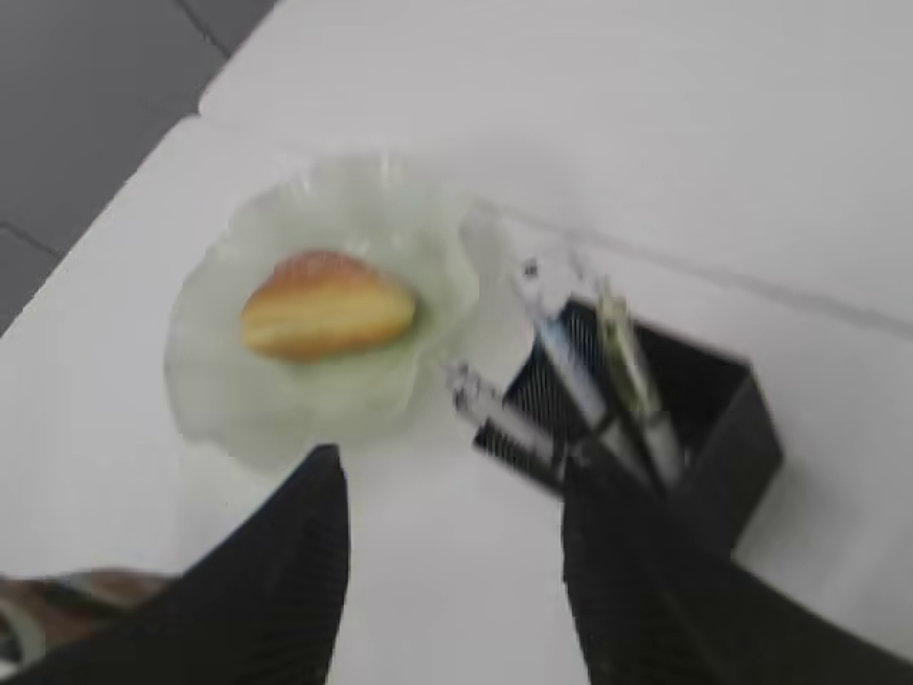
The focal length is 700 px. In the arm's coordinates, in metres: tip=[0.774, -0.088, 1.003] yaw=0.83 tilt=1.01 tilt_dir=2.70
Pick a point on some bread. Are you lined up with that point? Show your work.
Bread: pixel (330, 303)
Where the gripper would land if it went straight down: (665, 608)
Offset right in the image ≈ -0.153 m
Offset up in the image ≈ 0.165 m
Image right, in the arm's axes = (cos(yaw), sin(yaw)) = (cos(0.83), sin(0.83)) = (0.675, 0.738)
Image up, in the arm's axes = (-sin(yaw), cos(yaw)) = (-0.738, 0.675)
Move = offset right * image right + offset up * image up = -0.153 * (0.675, 0.738) + 0.165 * (-0.738, 0.675) = (-0.225, -0.002) m
Goal = tip + move = (0.774, -0.088) + (-0.225, -0.002) = (0.549, -0.090) m
Distance to move = sqrt((-0.225)^2 + (-0.002)^2) = 0.225 m
Lined up (within 0.02 m)? 0.225 >= 0.02, so no
